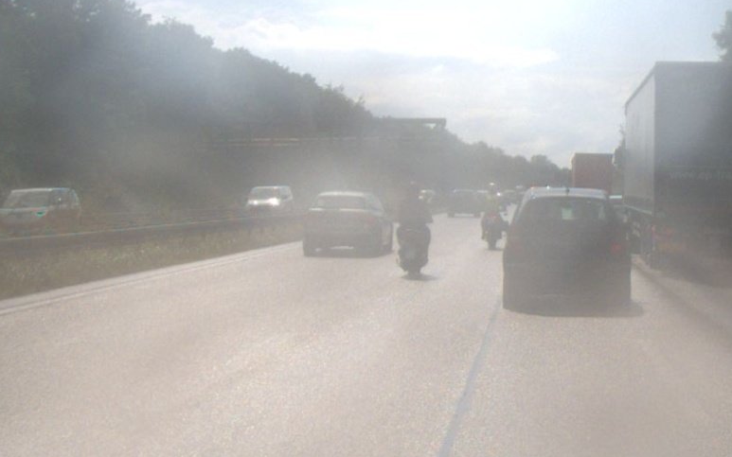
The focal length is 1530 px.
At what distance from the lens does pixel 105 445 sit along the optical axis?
953 centimetres

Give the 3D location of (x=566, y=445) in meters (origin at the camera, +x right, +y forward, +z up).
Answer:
(1.22, 9.31, -1.26)

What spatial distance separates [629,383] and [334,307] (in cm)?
852

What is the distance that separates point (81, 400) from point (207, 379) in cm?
146

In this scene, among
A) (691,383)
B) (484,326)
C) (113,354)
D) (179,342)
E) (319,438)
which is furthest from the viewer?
(484,326)

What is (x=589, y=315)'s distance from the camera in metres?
19.6

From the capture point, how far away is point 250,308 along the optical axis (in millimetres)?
20320

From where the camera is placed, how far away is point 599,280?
19.8 m

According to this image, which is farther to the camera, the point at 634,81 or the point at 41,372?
the point at 634,81

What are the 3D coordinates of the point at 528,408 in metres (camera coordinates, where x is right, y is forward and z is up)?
(1.16, 10.95, -1.23)

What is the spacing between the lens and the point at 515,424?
33.5 feet

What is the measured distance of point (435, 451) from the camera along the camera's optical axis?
9157 millimetres

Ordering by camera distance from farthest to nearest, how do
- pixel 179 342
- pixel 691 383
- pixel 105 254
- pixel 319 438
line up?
pixel 105 254
pixel 179 342
pixel 691 383
pixel 319 438

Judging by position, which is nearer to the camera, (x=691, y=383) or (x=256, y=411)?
(x=256, y=411)

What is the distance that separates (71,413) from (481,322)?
26.7 ft

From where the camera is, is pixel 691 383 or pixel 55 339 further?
pixel 55 339

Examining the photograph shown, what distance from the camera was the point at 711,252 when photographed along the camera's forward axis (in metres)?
29.0

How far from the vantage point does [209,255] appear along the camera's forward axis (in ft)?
115

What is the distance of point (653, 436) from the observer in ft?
31.6

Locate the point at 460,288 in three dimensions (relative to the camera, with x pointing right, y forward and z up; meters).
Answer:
(1.53, 24.82, -0.92)

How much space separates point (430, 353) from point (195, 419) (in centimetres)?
446

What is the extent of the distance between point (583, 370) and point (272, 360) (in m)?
2.83

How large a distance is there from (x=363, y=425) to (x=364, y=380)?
7.35 feet
